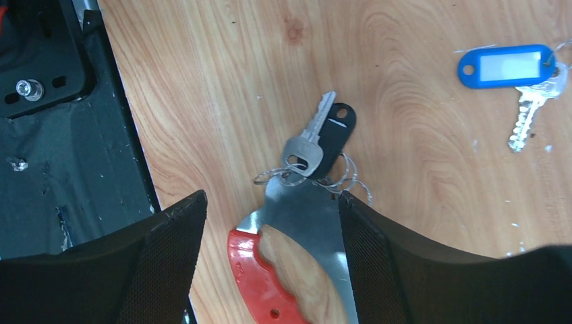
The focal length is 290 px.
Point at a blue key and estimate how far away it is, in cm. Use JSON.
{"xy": [515, 65], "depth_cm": 15.9}
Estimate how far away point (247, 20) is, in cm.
17.6
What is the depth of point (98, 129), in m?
0.190
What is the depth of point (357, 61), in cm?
17.2
